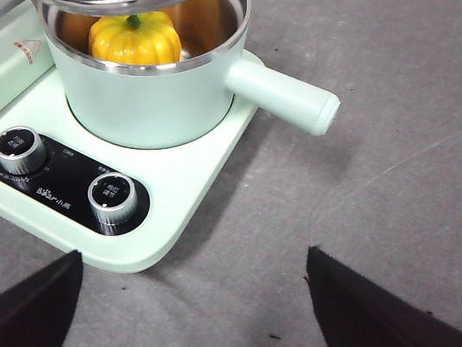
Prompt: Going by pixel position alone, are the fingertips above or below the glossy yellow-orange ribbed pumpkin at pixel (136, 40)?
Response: In the frame, the fingertips are below the glossy yellow-orange ribbed pumpkin at pixel (136, 40).

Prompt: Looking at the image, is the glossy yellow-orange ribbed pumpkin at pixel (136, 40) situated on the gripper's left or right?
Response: Left!

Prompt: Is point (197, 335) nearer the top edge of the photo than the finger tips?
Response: No.

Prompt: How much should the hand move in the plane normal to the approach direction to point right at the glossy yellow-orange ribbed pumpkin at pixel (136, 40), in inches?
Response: It's 1.9 inches left and 2.2 inches up in the gripper's frame.

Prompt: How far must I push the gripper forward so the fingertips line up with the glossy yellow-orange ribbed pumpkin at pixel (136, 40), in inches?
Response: Roughly 9.2 inches ahead of the tips.

